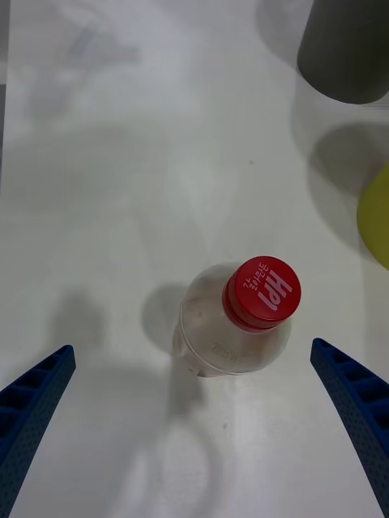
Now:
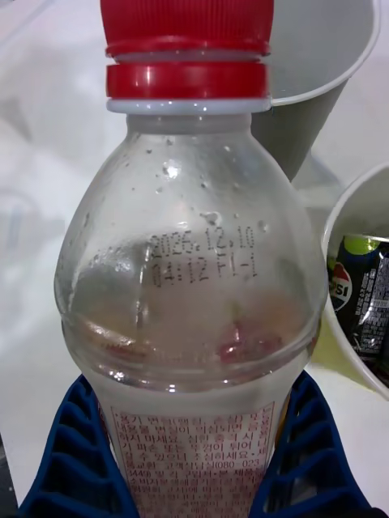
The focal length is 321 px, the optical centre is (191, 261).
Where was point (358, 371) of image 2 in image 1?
out of view
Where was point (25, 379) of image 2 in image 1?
[48, 170]
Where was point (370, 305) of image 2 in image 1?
out of view
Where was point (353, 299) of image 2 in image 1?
out of view
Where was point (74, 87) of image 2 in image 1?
out of view
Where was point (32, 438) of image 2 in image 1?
[36, 228]
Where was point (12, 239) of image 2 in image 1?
[79, 46]
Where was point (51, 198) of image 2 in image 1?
[134, 27]
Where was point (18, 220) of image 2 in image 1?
[92, 32]
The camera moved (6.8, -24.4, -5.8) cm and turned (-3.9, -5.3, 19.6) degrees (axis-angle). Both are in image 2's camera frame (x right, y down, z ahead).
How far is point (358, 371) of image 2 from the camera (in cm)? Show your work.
In image 1: out of view, so can't triangulate
Estimated depth ≈ 20.3 cm
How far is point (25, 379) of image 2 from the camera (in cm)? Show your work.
In image 1: (48, 170)
Lens distortion: small
Without the rotation = (48, 170) rotated by (3.9, 5.3, -19.6) degrees = (55, 198)
Shift in y = 198 - 379 = -181 px
Pixels from centre = 198 - 261 = -63 px
Depth = (focal length * move down - pixels from centre * move ahead) / shift = (321 * (-24.4) - (-63) * (-5.8)) / (-181) = (-7832.4 - 365.4) / (-181) = -8197.8 / (-181) = 45.3 cm
